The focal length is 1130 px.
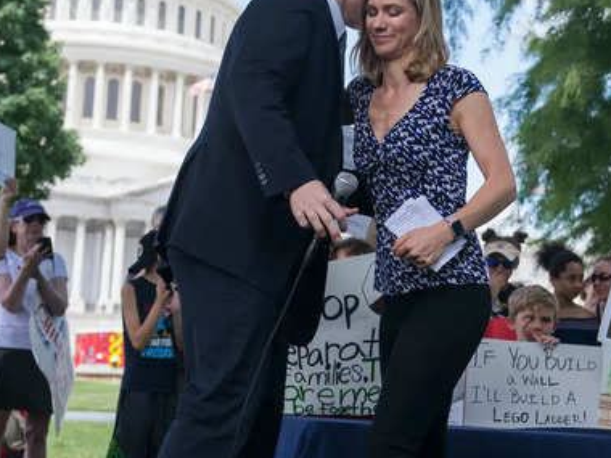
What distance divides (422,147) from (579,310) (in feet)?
11.8

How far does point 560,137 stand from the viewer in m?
11.8

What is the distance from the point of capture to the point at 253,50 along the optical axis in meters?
3.23

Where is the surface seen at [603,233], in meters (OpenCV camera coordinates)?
(3.23, 0.05, 12.13)

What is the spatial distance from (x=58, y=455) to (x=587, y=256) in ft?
20.0

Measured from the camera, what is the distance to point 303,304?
3396mm

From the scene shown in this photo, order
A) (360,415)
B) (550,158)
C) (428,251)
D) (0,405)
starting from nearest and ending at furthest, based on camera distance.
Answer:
(428,251) → (360,415) → (0,405) → (550,158)

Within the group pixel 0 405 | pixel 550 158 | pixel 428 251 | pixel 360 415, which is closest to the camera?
pixel 428 251

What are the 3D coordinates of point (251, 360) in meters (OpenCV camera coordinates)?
(-0.15, 0.37, 3.18)

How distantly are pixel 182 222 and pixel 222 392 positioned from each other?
20.4 inches

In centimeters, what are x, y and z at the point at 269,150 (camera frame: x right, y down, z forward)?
(-10, -21, 310)

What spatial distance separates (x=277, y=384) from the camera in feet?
10.9

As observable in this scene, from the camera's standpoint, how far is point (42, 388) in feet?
23.6

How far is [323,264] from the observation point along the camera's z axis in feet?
11.3

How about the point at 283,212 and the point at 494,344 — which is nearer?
the point at 283,212

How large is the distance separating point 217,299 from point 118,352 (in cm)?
4043

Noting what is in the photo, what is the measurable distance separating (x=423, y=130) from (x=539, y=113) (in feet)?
29.3

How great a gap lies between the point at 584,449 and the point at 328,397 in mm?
1067

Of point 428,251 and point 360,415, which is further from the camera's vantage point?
point 360,415

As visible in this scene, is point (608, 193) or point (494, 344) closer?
point (494, 344)

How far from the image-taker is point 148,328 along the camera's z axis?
6.61 meters

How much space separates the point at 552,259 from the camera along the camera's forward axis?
22.2 feet

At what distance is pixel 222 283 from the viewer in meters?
3.21
